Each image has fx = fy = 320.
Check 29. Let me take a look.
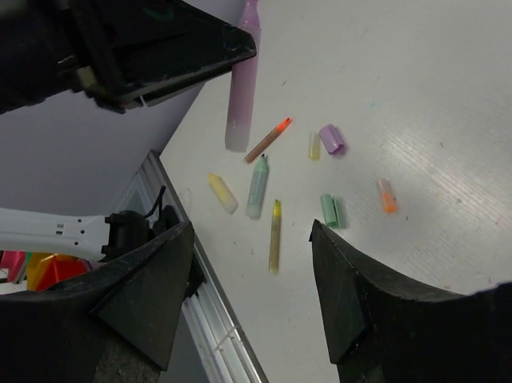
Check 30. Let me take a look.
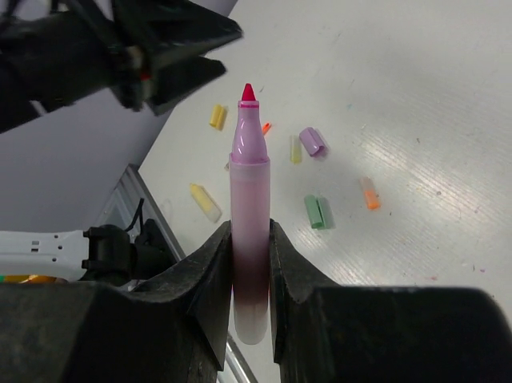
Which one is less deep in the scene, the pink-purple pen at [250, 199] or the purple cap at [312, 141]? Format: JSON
{"estimate": "pink-purple pen"}
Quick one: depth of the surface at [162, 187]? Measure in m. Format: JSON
{"estimate_m": 0.656}
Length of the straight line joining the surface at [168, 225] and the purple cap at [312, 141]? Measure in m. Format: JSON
{"estimate_m": 0.339}
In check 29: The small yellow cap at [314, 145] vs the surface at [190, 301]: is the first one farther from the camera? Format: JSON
{"estimate": false}
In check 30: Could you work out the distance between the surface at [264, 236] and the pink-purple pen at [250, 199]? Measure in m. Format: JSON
{"estimate_m": 0.017}
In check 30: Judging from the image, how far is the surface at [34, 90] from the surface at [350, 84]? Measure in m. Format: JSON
{"estimate_m": 0.355}
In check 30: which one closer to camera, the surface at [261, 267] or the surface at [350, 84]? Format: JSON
{"estimate": "surface at [261, 267]"}
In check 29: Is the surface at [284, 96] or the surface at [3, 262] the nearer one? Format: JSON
{"estimate": "surface at [284, 96]"}
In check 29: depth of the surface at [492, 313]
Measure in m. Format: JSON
{"estimate_m": 0.036}
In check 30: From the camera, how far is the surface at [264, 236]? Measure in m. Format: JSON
{"estimate_m": 0.119}
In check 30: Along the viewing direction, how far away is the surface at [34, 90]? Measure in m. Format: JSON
{"estimate_m": 0.205}
